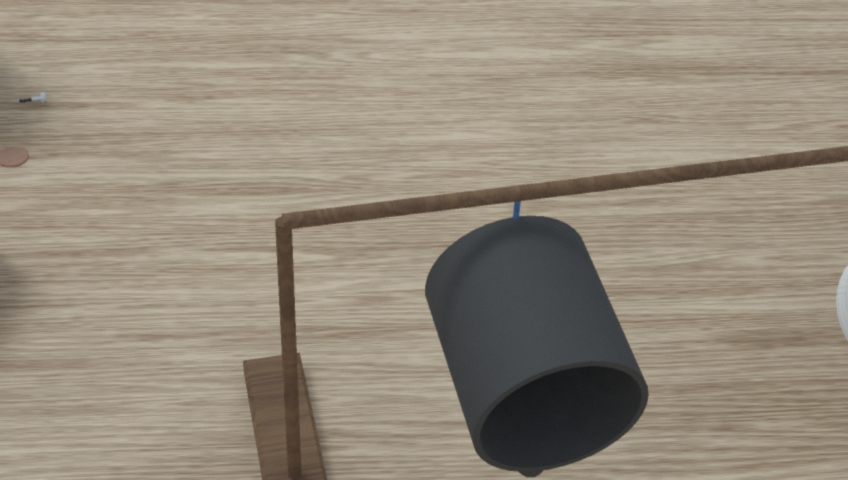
how far away is the coin at [13, 156] from the camera in this shot
Answer in centimetres.
The depth is 80.7 cm.
Estimate depth: point [58, 252]. Answer in centimetres.
It's about 74.7 cm away.
What's the depth to the mug at [525, 331], in centimetres?
Around 50.3 cm.
Estimate the distance between the camera and point [27, 364]. Answer in centimetres.
The camera is 68.3 cm from point [27, 364].
what is distance of point [300, 212] to the camera
Answer in centimetres.
Estimated at 51.4 cm.
which one is more distant point [498, 266] or point [15, 150]
Point [15, 150], it's more distant.
Please determine how far apart the mug at [525, 331] and the coin at [13, 156] are. Answer in centimetres.
About 43.2 cm.
Which one is deeper in the image, point [605, 434] or point [822, 417]?
Point [822, 417], it's more distant.
